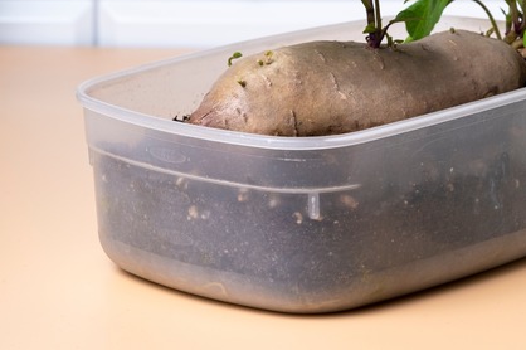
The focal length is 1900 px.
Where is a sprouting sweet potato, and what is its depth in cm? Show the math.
Pixel: (358, 84)
Edges: (186, 120), (524, 62)
Apparent size = sqrt((524 - 186)**2 + (120 - 62)**2) = 343 px
Actual size ~ 14.8 cm
Depth = focal length * actual size / apparent size = 1900 * 14.8 / 343 = 82.0 cm
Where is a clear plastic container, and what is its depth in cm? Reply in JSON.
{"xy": [339, 188], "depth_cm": 76.6}
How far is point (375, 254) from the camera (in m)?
0.780
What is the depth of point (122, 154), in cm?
80.6
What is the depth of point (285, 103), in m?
0.804
